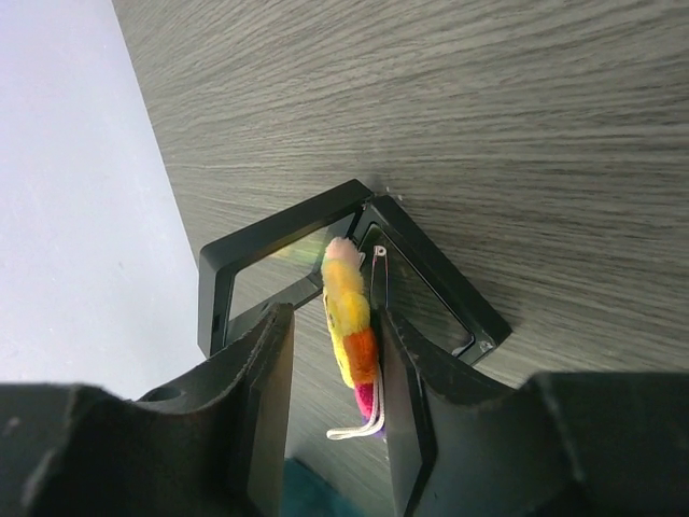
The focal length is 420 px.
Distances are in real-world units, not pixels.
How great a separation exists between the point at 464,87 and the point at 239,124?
0.495ft

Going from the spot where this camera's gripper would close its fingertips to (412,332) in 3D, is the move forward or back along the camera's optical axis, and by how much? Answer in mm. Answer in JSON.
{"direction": "back", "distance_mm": 36}

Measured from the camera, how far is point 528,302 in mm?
133

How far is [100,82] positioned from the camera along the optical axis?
14.38 inches

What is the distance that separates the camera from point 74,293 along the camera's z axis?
15.17 inches

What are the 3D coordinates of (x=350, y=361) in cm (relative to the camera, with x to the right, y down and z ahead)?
(0.2, 3.2, 13.6)

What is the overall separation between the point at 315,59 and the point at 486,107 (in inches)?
3.13

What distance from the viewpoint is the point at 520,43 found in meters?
0.11

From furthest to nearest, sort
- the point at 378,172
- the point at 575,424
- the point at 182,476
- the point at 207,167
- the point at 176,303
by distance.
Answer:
the point at 176,303 > the point at 207,167 > the point at 378,172 > the point at 182,476 > the point at 575,424

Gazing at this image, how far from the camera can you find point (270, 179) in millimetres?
231

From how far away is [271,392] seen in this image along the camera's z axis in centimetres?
10.1

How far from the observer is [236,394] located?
74 millimetres

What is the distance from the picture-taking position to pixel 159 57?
29.2 cm

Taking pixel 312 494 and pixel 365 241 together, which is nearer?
pixel 365 241

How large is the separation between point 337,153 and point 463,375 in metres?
0.12

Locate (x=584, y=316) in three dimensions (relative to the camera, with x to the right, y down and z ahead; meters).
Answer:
(0.068, 0.016, 0.120)

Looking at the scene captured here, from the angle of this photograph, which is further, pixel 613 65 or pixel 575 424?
pixel 613 65

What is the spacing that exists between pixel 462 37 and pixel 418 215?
0.06 metres

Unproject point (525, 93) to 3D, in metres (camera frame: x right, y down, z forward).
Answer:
(0.047, -0.044, 0.110)

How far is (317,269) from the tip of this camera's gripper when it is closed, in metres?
0.06

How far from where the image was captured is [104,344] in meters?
0.41

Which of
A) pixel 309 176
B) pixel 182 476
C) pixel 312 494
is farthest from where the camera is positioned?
pixel 312 494

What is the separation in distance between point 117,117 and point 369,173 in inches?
12.39

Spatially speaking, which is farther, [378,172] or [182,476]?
[378,172]

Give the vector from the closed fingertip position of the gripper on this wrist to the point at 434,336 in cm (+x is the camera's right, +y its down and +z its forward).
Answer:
(3.8, 1.1, 1.4)

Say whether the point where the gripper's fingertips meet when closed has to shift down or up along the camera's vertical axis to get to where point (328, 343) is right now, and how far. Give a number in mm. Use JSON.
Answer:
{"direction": "down", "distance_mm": 30}

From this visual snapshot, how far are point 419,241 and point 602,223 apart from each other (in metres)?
0.06
